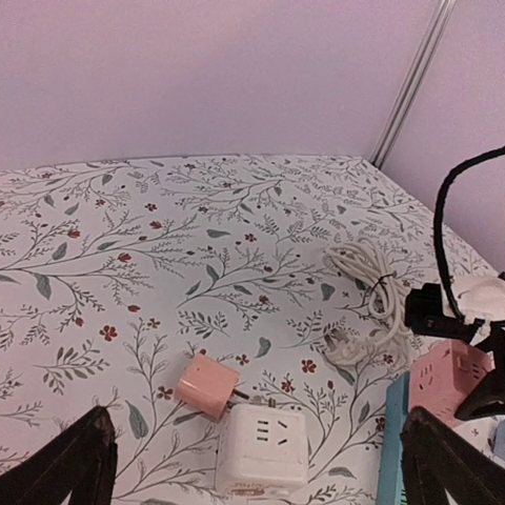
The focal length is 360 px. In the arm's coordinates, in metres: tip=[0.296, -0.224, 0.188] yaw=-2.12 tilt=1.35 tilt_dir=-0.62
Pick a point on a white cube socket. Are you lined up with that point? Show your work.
White cube socket: pixel (263, 446)
Where the gripper would land if it went straight down: below the picture
Error right in the picture ≈ 0.043 m
Error up in the picture ≈ 0.046 m
Picture right, in the arm's axes = (cos(yaw), sin(yaw)) = (cos(-2.12), sin(-2.12)) = (-0.522, -0.853)
Picture up, in the arm's axes = (-sin(yaw), cos(yaw)) = (0.853, -0.522)
Move = error right × picture right + error up × picture up = 0.043 × (-0.522, -0.853) + 0.046 × (0.853, -0.522) = (0.017, -0.061) m
Goal = tip + move = (0.296, -0.224) + (0.017, -0.061) = (0.313, -0.285) m
Distance to move = √(0.017² + (-0.061)²) = 0.063 m
Lined up (within 0.02 m)? 0.063 ≥ 0.02, so no
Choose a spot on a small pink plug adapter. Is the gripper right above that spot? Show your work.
Small pink plug adapter: pixel (207, 384)
Where the gripper would land if it went straight down: below the picture
Error right in the picture ≈ 0.006 m
Error up in the picture ≈ 0.107 m
Picture right, in the arm's axes = (cos(yaw), sin(yaw)) = (cos(-2.12), sin(-2.12)) = (-0.522, -0.853)
Picture up, in the arm's axes = (-sin(yaw), cos(yaw)) = (0.853, -0.522)
Move = error right × picture right + error up × picture up = 0.006 × (-0.522, -0.853) + 0.107 × (0.853, -0.522) = (0.088, -0.061) m
Goal = tip + move = (0.296, -0.224) + (0.088, -0.061) = (0.384, -0.285) m
Distance to move = √(0.088² + (-0.061)²) = 0.107 m
Lined up (within 0.02 m)? 0.107 ≥ 0.02, so no
